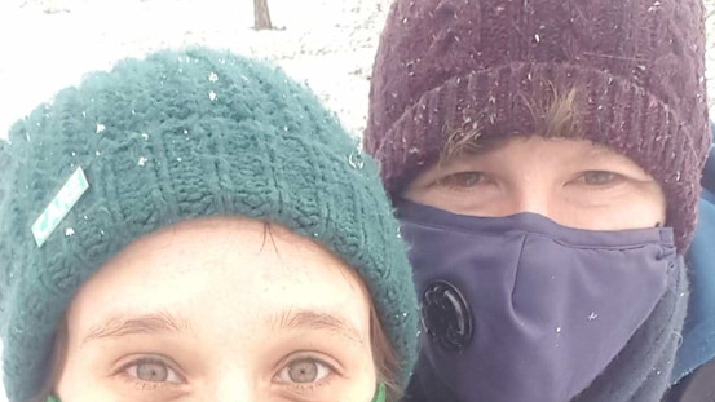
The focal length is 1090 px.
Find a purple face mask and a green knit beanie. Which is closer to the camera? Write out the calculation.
Purple face mask: at (529, 303), depth ≈ 52.4 cm
Green knit beanie: at (176, 177), depth ≈ 43.8 cm
Comparison: 43.8 < 52.4
Answer: green knit beanie
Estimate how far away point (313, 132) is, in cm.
47.3
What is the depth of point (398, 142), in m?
0.563
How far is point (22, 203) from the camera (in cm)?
46.6
